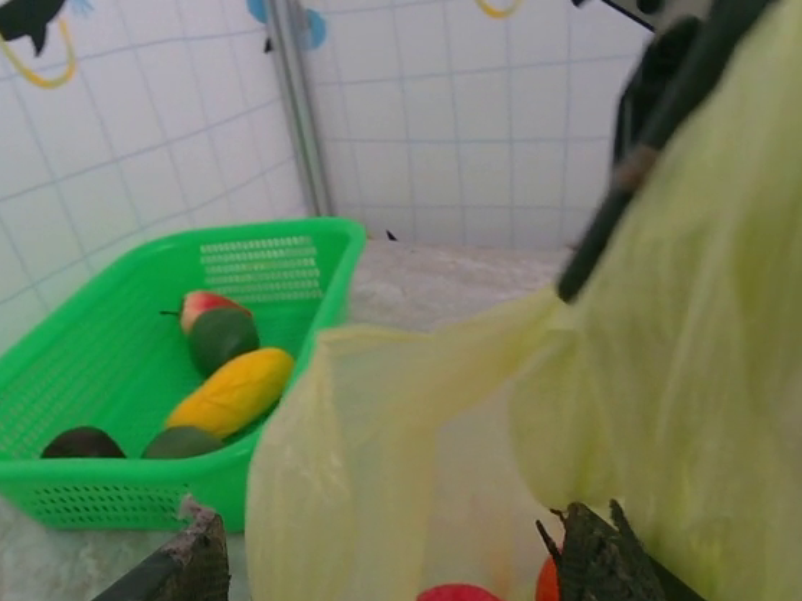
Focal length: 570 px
The distance from the camera to the yellow fruit is 45 cm.
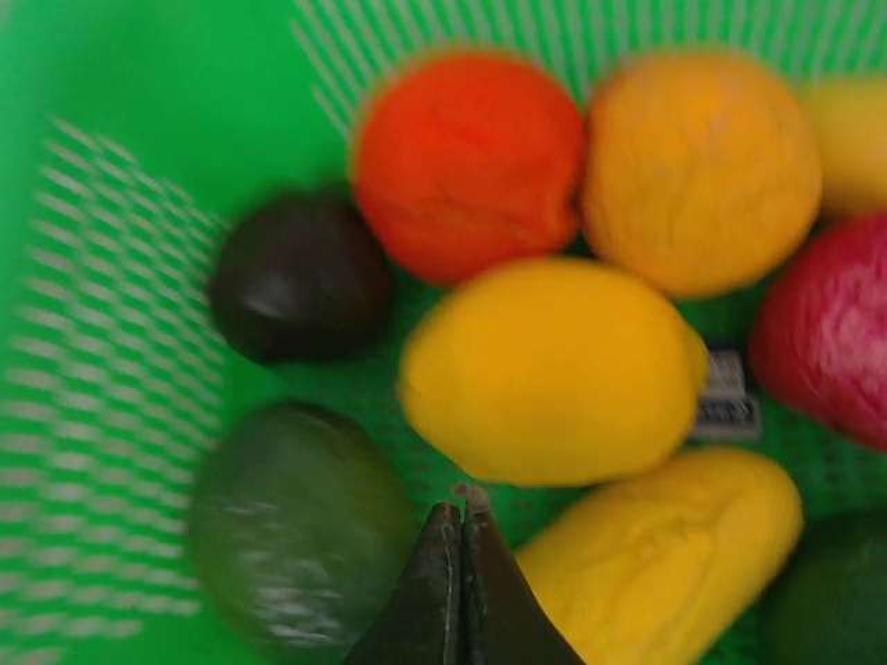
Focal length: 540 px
The distance from the camera to the red fruit near (466, 164) is 15 cm.
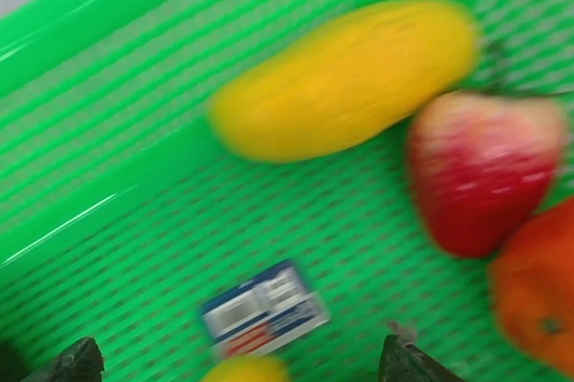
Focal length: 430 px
The distance from the camera to the orange fruit is 15 cm.
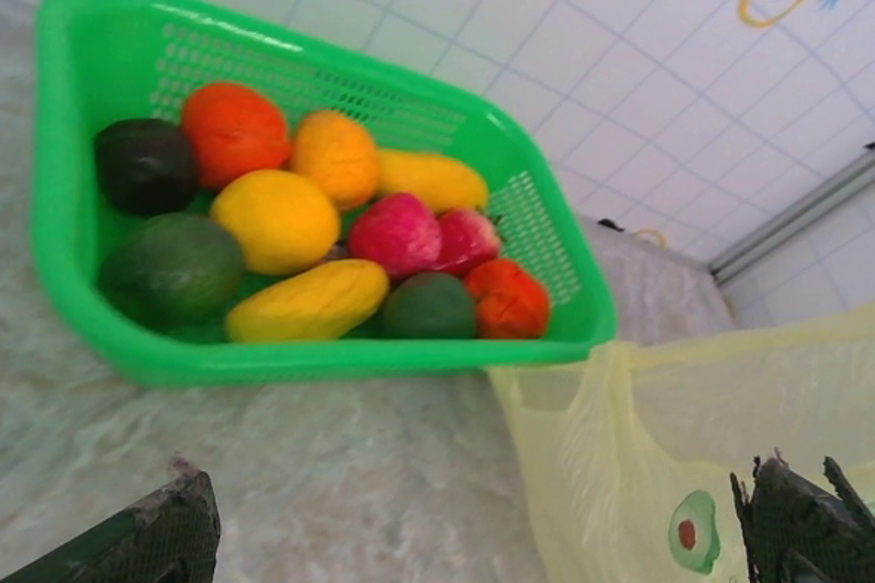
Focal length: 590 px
The distance from the camera to the fruits is 38 cm.
